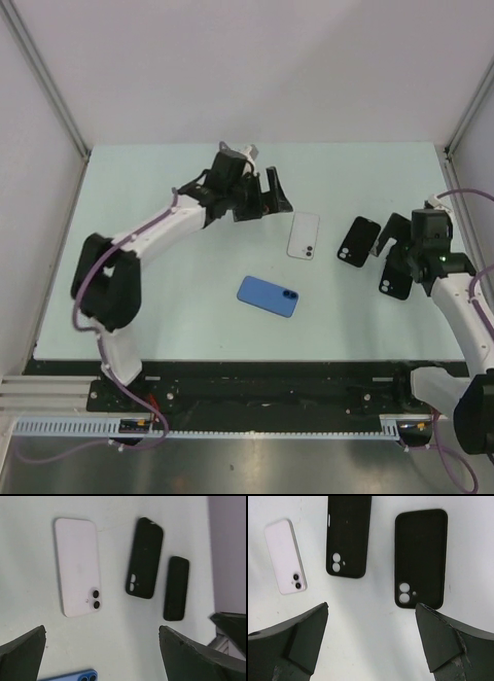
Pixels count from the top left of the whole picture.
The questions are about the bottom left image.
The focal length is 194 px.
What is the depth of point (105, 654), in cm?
36.0
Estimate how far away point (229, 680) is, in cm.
6.5
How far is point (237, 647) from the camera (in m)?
0.282
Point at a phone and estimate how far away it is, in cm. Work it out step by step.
Pixel: (77, 566)
Edge pixels: (74, 518), (82, 615)
Size in the image = sqrt((82 - 74)^2 + (615 - 518)^2) = 97 px
Real size ≈ 14.8 cm
Distance from the camera = focal length * real size / size in the image = 194 * 14.8 / 97 = 29.6 cm
